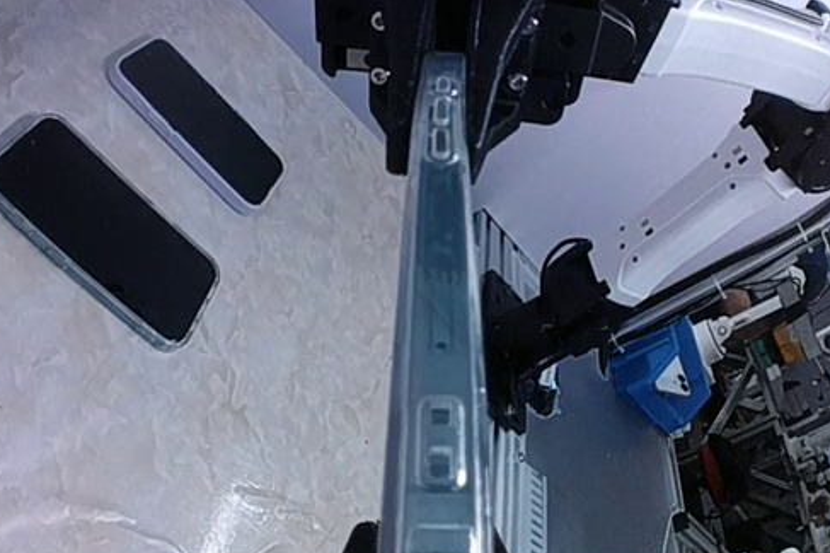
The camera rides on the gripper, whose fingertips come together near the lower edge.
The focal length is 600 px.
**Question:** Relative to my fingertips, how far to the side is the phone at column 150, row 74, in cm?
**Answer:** 18.8 cm left.

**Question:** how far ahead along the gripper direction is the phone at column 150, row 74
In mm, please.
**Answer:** 346 mm.

